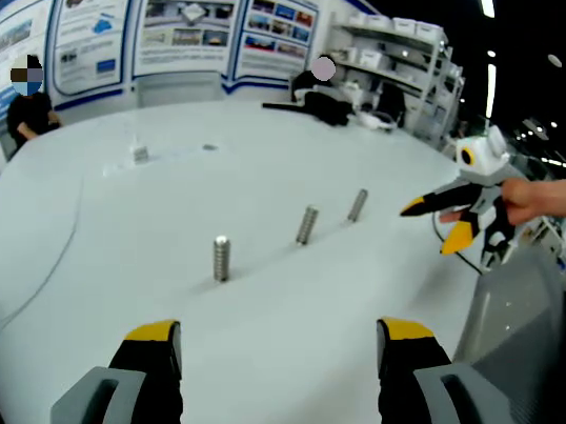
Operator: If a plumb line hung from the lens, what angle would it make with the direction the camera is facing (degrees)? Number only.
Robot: 54
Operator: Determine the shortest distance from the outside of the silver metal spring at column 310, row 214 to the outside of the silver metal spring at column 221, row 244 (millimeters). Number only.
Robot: 104
